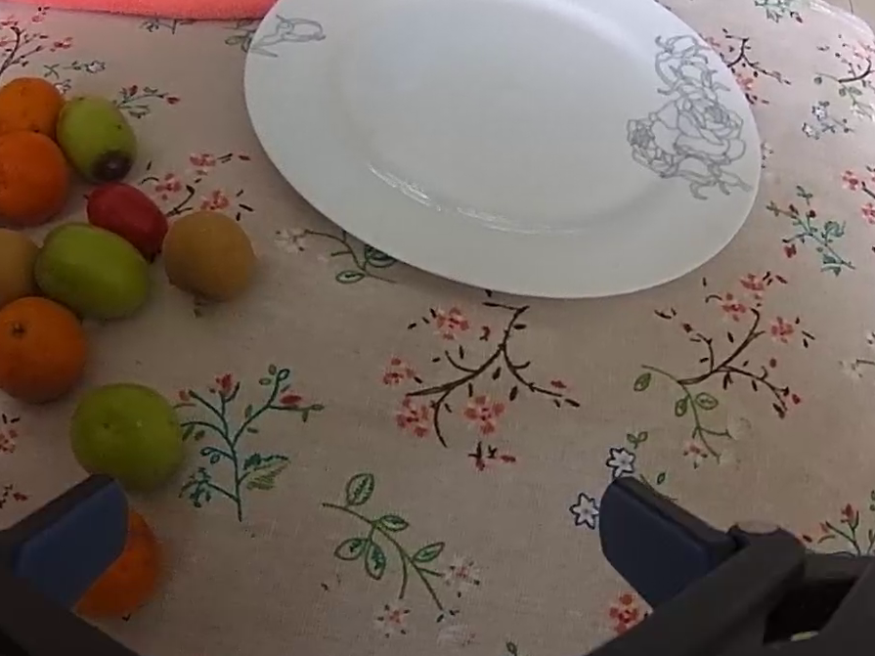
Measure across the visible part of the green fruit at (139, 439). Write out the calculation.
Actual size ≈ 3.2 cm
Endpoints: (74, 408), (184, 460)
Size in the image = √((184 - 74)² + (460 - 408)²) = 122 px
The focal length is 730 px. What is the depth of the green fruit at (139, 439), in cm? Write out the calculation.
Distance from the camera = focal length × actual size / size in the image = 730 × 3.2 / 122 = 19.1 cm
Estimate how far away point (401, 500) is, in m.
0.20
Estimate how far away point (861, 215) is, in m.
0.26
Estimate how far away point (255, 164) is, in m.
0.26
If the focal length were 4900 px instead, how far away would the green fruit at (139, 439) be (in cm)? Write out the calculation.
Distance from the camera = focal length × actual size / size in the image = 4900 × 3.2 / 122 = 128.5 cm
